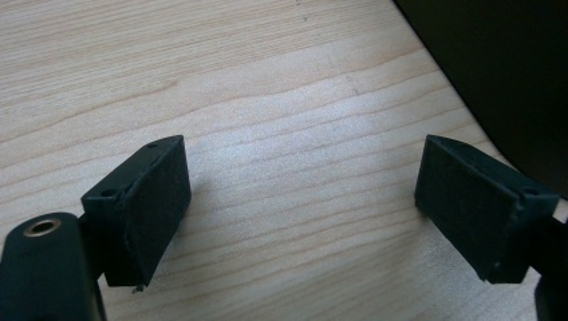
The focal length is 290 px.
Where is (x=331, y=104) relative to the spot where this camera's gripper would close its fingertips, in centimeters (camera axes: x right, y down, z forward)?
(1.4, -1.8, 0.9)

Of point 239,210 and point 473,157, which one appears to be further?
point 239,210

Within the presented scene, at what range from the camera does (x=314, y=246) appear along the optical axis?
94mm

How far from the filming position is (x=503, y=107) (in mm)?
101

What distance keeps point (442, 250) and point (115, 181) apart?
0.097 m

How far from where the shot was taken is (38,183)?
10.2cm

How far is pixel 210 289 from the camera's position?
3.48 inches

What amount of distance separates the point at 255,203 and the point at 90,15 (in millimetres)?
123

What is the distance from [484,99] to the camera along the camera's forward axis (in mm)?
108

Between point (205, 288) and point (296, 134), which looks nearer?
point (205, 288)

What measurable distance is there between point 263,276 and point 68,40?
0.437 feet

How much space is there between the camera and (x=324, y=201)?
10.0 centimetres

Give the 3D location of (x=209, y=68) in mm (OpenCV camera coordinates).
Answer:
(-32, -39, 123)

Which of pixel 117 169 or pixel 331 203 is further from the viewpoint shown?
pixel 331 203

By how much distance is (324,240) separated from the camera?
95 mm

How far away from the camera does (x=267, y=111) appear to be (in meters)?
0.115

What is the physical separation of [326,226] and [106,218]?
63 mm

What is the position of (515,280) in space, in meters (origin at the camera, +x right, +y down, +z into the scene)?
(0.054, 0.028, 0.067)

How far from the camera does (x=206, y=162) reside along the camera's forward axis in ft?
0.347

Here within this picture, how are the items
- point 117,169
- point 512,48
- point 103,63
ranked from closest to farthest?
point 117,169 < point 512,48 < point 103,63

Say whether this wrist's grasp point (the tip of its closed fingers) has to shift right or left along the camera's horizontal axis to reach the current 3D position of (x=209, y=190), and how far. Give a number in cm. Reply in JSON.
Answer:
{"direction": "left", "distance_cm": 3.1}

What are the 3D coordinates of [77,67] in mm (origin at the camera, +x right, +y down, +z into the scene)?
(-88, -40, 123)

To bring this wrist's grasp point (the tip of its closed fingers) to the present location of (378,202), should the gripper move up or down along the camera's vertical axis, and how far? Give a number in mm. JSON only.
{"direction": "down", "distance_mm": 19}

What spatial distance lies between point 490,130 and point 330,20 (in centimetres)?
8.3

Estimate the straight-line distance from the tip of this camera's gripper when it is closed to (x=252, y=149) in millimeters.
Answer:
16

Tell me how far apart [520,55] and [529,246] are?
0.062 m

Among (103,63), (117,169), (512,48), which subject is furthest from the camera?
(103,63)
